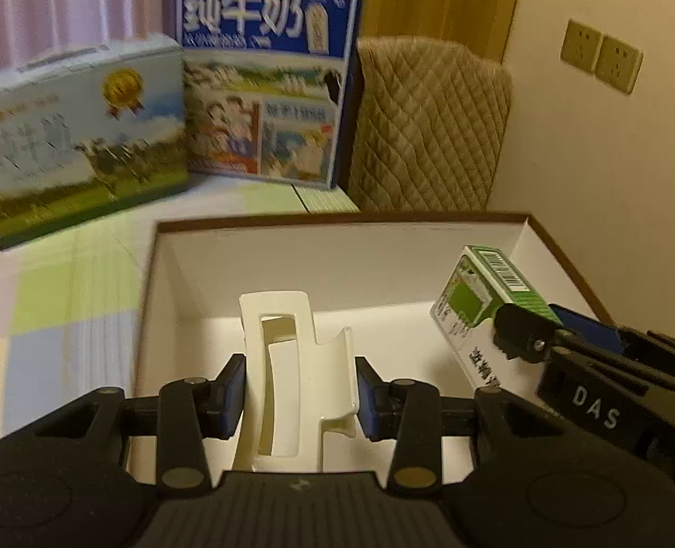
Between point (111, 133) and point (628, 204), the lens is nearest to point (111, 133).
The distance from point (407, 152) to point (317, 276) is 42.2 centimetres.
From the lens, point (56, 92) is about 30.5 centimetres away.
